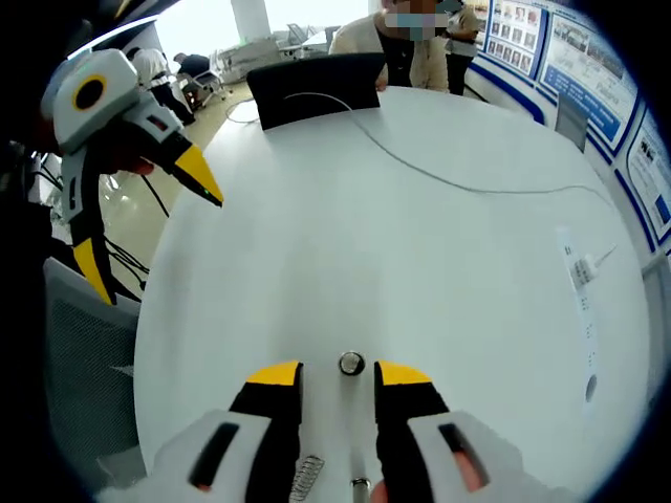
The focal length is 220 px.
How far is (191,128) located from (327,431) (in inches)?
131.37

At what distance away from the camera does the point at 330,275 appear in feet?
0.658

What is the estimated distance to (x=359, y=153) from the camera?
0.280 m

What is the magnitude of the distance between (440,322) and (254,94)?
416 mm

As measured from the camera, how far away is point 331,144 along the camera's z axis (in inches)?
11.56

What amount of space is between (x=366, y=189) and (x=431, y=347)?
182mm

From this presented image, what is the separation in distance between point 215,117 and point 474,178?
10.091 ft

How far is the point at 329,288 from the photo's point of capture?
19.5 centimetres

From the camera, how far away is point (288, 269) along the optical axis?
205mm

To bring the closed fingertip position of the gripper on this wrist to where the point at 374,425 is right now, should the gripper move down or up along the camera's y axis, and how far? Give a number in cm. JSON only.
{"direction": "down", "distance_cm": 7.2}

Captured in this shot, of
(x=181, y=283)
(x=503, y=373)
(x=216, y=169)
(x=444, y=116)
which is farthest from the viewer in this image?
(x=444, y=116)

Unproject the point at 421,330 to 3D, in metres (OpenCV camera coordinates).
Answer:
(0.070, 0.061, 0.172)

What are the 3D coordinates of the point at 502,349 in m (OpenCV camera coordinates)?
(0.155, 0.086, 0.155)

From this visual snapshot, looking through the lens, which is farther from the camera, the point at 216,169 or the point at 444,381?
the point at 216,169

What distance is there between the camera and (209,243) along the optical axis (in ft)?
0.741

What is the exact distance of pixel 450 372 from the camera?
153 mm

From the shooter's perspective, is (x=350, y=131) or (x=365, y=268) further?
(x=350, y=131)

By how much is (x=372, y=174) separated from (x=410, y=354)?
0.682 feet

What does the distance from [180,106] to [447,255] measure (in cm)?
355.3

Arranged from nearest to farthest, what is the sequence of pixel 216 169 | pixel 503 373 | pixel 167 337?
pixel 503 373 < pixel 167 337 < pixel 216 169

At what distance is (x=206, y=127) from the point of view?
6.472 ft

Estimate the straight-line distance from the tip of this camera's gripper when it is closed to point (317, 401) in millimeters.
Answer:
63

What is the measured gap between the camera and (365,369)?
0.161 m

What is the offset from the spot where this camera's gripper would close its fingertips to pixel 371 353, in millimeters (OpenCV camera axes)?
(22, 15, 41)

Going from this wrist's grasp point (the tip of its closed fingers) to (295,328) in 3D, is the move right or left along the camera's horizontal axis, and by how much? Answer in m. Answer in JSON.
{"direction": "left", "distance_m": 0.042}

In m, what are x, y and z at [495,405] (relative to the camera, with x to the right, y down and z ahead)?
(0.143, 0.134, 0.131)

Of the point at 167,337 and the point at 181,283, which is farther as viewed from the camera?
the point at 181,283
